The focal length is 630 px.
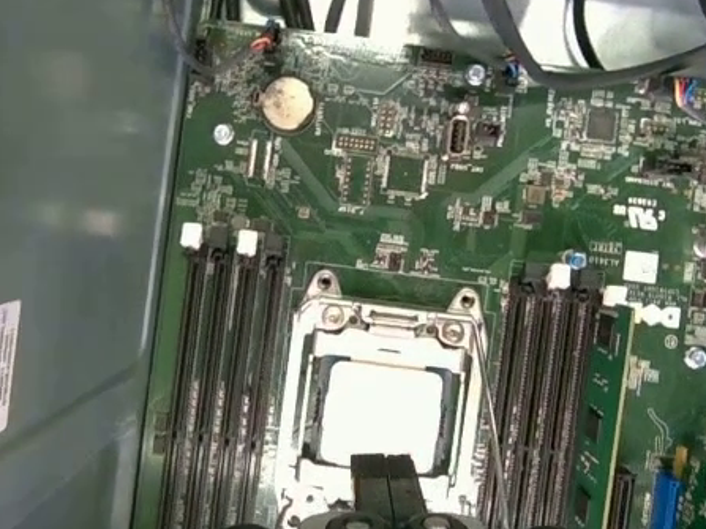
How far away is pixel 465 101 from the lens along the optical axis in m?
0.241

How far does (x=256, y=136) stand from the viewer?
241 millimetres

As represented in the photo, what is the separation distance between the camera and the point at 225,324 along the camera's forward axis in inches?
9.59

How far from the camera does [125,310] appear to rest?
214 millimetres

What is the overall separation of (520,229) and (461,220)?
0.91 inches

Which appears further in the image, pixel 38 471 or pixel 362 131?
pixel 362 131

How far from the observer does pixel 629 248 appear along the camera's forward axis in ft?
0.806

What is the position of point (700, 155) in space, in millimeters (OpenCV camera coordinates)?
(137, -43, 244)

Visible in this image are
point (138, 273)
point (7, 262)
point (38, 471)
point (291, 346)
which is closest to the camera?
point (7, 262)

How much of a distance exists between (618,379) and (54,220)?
0.604ft

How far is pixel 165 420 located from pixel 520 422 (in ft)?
0.450

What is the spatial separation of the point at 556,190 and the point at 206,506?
18.3 centimetres

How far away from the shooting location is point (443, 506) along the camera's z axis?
24.4cm

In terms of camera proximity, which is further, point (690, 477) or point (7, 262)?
point (690, 477)

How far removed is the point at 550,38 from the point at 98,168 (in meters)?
0.184

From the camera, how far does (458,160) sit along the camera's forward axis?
0.243 metres

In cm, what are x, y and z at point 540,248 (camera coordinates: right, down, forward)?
(7.3, -0.6, 24.5)

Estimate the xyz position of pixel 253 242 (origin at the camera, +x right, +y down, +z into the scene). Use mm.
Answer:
(-36, -8, 225)

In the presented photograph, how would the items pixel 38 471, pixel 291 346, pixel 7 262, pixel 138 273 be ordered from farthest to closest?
1. pixel 291 346
2. pixel 138 273
3. pixel 38 471
4. pixel 7 262

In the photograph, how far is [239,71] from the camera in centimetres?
24.0

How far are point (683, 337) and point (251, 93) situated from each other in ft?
0.631

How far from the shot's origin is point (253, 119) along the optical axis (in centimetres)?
24.1
